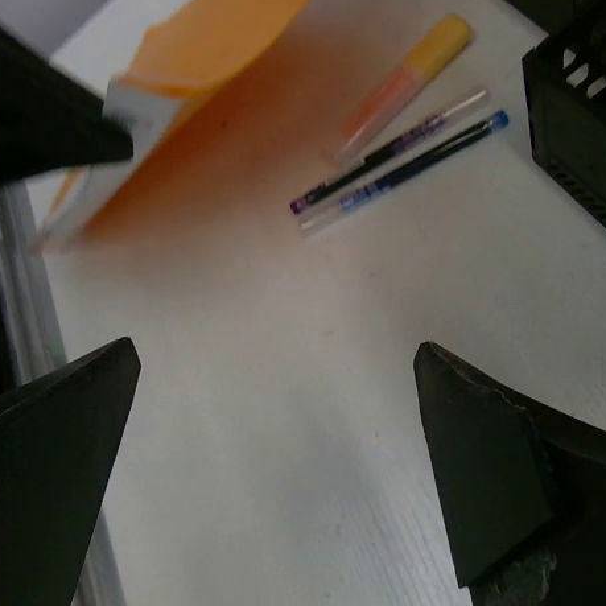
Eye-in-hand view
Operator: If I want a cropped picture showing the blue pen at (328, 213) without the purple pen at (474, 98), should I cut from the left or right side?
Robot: right
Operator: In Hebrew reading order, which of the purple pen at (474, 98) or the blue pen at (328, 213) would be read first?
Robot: the purple pen
